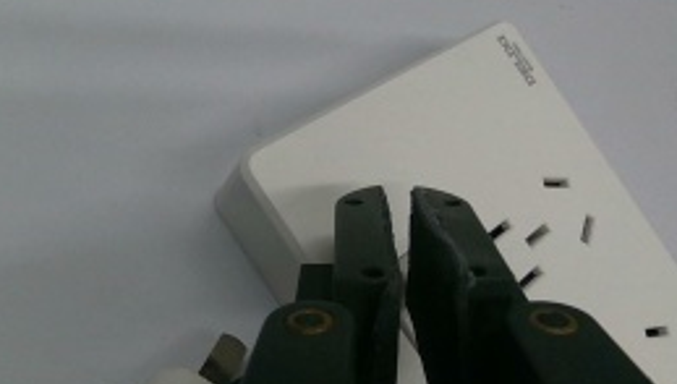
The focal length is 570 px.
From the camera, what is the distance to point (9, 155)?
11.7 centimetres

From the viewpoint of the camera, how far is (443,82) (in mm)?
133

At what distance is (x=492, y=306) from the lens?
0.074m

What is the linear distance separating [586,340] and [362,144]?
0.065 meters

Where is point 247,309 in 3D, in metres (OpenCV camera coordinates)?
(-0.020, 0.026, 0.124)

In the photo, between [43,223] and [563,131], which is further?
[563,131]

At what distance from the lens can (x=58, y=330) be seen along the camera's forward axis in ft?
0.361

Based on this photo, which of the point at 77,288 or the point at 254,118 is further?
the point at 254,118

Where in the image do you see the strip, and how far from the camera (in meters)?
(458, 116), 0.131 meters

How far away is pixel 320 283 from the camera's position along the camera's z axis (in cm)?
8.5

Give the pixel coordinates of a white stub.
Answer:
[194, 382]

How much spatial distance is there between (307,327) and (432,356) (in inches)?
1.03

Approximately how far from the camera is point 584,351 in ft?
0.214

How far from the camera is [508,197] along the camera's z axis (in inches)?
5.05

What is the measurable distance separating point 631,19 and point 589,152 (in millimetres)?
91

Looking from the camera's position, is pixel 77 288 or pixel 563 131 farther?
pixel 563 131

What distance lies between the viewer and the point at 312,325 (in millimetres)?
71

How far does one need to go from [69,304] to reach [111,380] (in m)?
0.017

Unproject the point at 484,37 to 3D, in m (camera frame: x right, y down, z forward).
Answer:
(0.036, -0.038, 0.142)
